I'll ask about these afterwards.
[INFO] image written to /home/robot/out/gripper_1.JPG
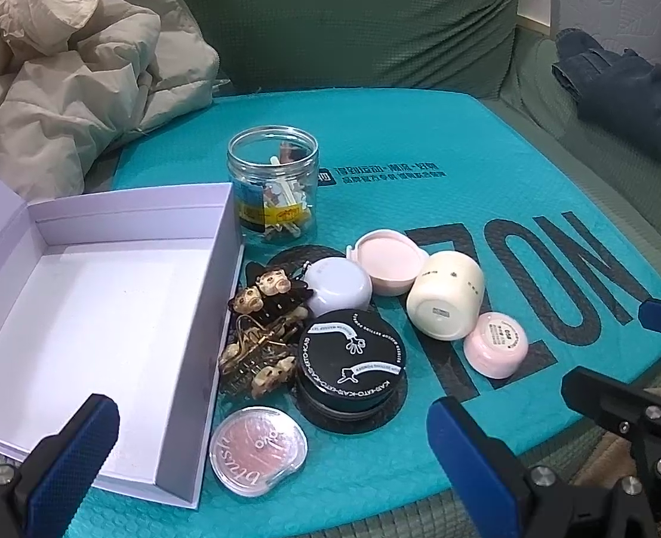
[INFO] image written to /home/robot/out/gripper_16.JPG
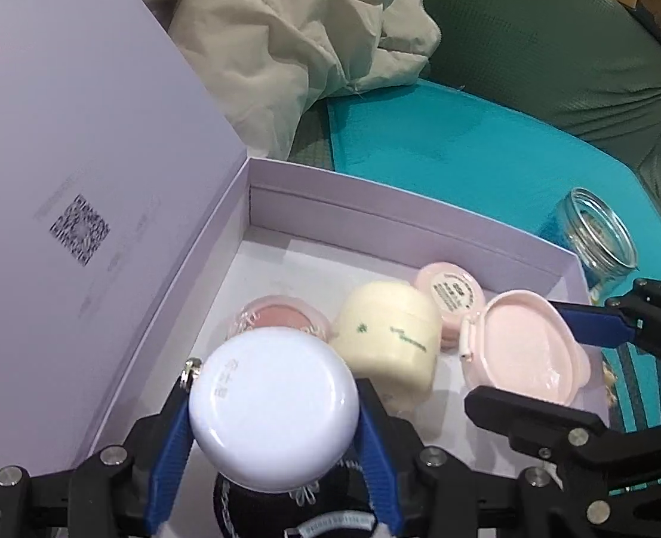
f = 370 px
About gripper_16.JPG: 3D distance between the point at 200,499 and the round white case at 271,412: 9.1 centimetres.
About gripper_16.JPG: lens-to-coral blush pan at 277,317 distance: 19.5 centimetres.
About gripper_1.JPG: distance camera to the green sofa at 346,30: 60.8 centimetres.
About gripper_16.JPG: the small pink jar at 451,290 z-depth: 21.3 centimetres.
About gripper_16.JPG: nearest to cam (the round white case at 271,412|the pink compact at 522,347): The round white case.
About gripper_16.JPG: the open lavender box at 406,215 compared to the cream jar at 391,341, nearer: The cream jar.
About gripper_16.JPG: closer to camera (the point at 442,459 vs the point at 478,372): The point at 442,459.
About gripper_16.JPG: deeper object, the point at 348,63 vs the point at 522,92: The point at 522,92.
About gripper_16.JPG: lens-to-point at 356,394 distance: 10.7 centimetres.
